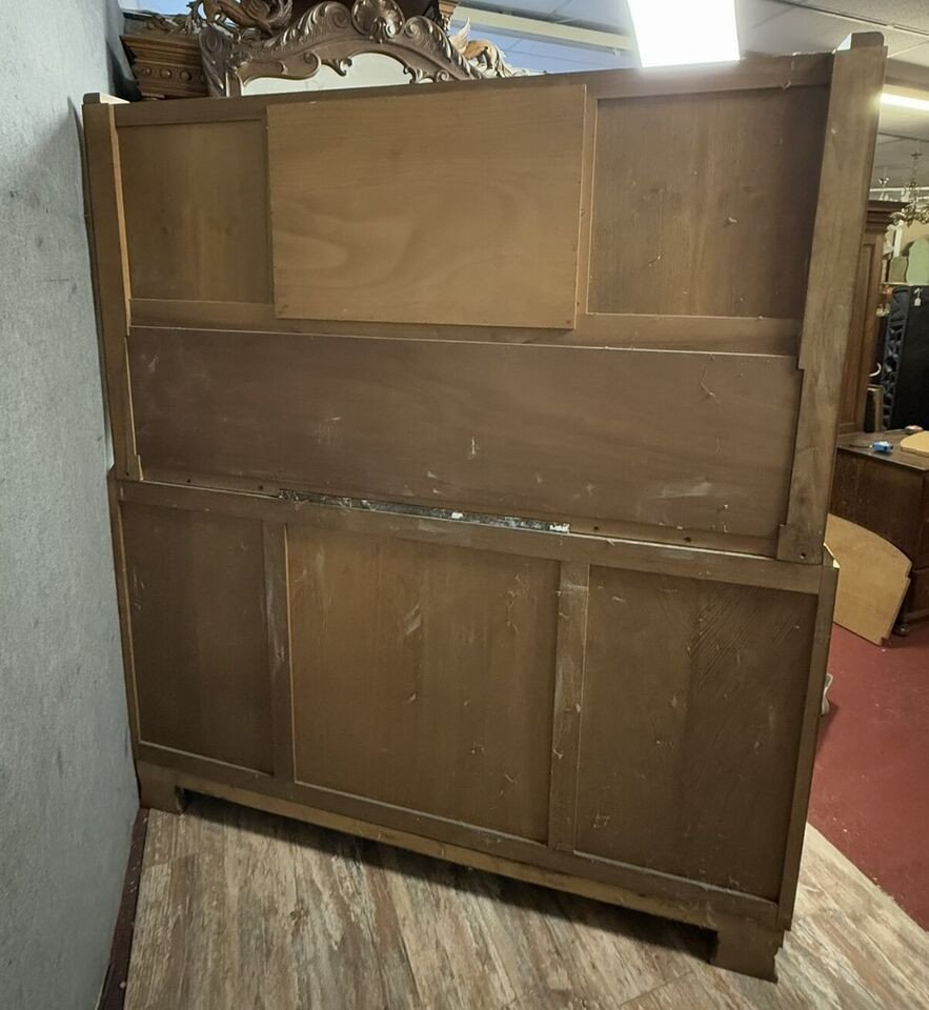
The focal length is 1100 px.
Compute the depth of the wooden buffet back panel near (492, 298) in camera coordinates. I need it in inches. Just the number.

90.8

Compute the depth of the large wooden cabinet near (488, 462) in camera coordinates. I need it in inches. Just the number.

94.5

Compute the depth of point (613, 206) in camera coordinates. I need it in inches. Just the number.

87.2

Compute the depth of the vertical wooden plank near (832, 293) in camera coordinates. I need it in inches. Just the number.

82.8

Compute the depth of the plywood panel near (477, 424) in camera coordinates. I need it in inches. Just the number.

93.9

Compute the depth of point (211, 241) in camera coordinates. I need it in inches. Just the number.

98.0

